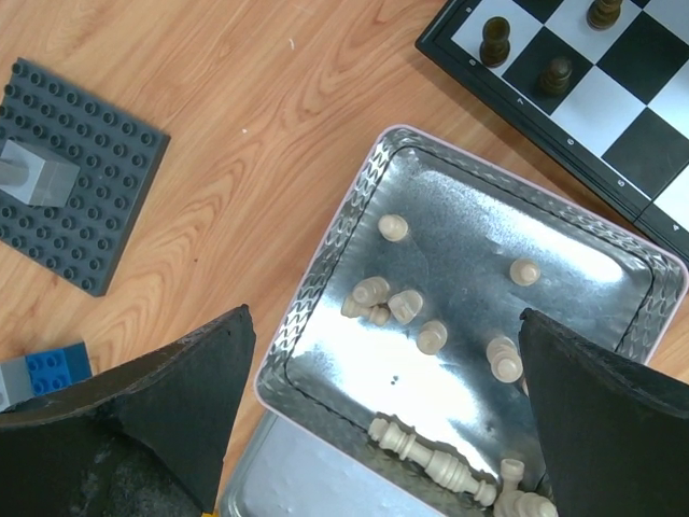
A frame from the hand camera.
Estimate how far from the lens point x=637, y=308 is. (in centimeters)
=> Approximately 25.1 centimeters
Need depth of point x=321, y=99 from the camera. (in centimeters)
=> Approximately 30.5 centimeters
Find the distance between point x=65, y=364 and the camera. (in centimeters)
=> Approximately 34.8 centimeters
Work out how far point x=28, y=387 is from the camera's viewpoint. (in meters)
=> Approximately 0.352 meters
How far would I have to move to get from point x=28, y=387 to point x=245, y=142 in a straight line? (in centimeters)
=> Approximately 23.5 centimeters
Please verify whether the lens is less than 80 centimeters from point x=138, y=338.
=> Yes
